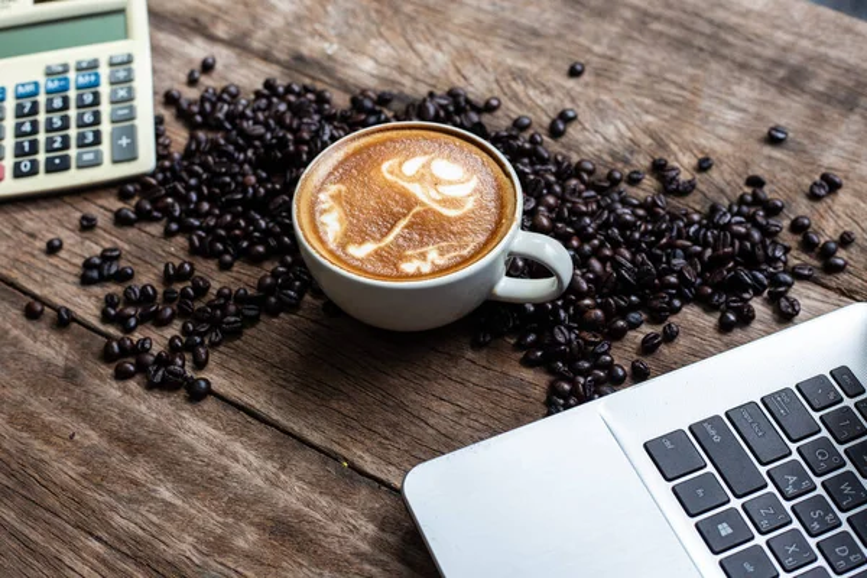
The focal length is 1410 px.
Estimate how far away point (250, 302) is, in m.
0.65
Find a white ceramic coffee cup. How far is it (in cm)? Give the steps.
Pixel: (448, 286)
Edges: (312, 272), (570, 260)
Span in pixels = sqrt((570 - 312)^2 + (272 - 260)^2) = 258 px
Physical span ≈ 10.9 cm
Depth = focal length * physical span / span in pixels = 1410 * 10.9 / 258 = 59.6 cm
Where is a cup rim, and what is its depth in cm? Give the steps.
Pixel: (442, 276)
Edges: (292, 224), (520, 192)
Span in pixels = sqrt((520 - 292)^2 + (224 - 192)^2) = 230 px
Physical span ≈ 9.6 cm
Depth = focal length * physical span / span in pixels = 1410 * 9.6 / 230 = 58.9 cm
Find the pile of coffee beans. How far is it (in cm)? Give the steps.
Pixel: (558, 203)
Edges: (49, 243), (841, 260)
Span in pixels = sqrt((841 - 49)^2 + (260 - 243)^2) = 792 px
Physical span ≈ 37.6 cm
Depth = focal length * physical span / span in pixels = 1410 * 37.6 / 792 = 66.9 cm
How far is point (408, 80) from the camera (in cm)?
74.6
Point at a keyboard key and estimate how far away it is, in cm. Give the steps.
Pixel: (729, 457)
Edges: (701, 421), (753, 492)
Span in pixels = sqrt((753 - 701)^2 + (492 - 421)^2) = 88 px
Physical span ≈ 3.5 cm
Depth = focal length * physical span / span in pixels = 1410 * 3.5 / 88 = 56.1 cm
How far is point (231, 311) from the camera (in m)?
0.64
